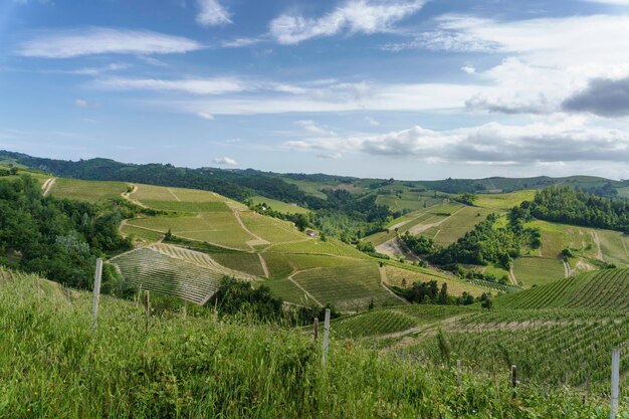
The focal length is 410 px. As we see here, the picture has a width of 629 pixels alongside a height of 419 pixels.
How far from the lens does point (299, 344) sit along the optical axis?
6.45 metres

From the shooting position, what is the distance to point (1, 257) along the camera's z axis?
62469 millimetres

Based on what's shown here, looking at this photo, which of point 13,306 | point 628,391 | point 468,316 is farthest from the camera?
point 468,316

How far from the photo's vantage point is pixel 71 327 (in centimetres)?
604

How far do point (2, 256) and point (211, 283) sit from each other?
34.0 meters

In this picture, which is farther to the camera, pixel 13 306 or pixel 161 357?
pixel 13 306

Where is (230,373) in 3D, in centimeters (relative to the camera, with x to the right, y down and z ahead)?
(-102, 199, 502)

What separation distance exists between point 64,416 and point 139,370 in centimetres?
103

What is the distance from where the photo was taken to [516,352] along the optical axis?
32594 millimetres

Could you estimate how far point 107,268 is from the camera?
74.9m

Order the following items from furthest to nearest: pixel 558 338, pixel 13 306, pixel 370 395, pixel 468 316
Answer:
pixel 468 316 → pixel 558 338 → pixel 13 306 → pixel 370 395

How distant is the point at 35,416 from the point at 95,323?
2916mm

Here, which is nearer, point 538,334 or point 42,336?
point 42,336

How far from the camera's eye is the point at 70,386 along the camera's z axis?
4.44 m

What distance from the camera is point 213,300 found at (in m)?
67.3

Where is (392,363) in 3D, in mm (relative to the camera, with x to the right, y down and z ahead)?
(1431, 2825, 7578)

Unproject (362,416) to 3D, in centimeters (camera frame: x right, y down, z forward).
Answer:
(54, 233, 465)

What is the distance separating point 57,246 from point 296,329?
273 ft

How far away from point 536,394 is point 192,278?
3021 inches

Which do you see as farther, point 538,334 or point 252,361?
point 538,334

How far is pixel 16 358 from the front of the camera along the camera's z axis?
4988 millimetres

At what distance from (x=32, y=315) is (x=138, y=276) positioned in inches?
2967

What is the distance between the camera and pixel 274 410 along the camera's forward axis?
4539 millimetres
